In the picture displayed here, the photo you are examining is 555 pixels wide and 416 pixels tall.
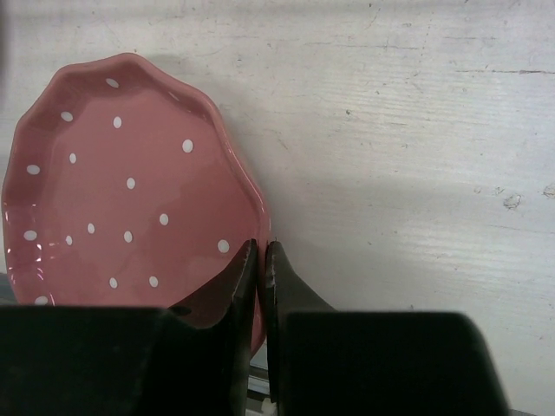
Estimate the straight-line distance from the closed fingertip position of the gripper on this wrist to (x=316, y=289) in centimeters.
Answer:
5.1

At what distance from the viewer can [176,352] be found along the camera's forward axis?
4.3 centimetres

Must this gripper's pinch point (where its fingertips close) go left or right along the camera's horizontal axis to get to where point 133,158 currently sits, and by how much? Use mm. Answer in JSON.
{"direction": "left", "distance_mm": 72}

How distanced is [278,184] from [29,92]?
0.605 feet

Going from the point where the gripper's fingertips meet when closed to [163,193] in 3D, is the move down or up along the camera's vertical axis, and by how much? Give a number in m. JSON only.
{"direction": "up", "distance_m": 0.027}

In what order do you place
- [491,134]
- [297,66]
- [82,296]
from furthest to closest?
[82,296], [297,66], [491,134]

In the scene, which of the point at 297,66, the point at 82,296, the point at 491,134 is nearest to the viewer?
the point at 491,134

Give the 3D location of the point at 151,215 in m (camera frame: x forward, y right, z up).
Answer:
(0.184, -0.069, -0.001)

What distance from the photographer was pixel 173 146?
17.4 cm

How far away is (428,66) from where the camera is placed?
154 millimetres

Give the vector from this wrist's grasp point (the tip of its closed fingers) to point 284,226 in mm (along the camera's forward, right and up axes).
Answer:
(36, 10, 9)

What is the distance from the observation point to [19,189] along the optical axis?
214 millimetres

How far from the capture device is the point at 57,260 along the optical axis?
22.1cm

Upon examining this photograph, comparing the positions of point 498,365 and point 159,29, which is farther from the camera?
point 159,29

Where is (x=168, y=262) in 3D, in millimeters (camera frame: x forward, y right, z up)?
(183, -59, -26)

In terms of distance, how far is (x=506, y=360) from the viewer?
0.528 ft

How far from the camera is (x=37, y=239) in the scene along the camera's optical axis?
22.4 centimetres

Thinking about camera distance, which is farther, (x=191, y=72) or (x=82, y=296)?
(x=82, y=296)

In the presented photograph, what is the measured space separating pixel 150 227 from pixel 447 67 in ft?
0.548

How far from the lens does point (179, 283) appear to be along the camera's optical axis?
7.16 inches

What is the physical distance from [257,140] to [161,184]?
56mm

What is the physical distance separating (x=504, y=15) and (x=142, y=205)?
19.3 cm

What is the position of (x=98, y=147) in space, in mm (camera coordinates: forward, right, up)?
(195, -104, 38)

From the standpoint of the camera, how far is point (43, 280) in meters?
0.225

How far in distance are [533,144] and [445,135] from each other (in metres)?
0.036

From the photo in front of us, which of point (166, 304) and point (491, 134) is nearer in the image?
point (491, 134)

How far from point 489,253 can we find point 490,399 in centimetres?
15.1
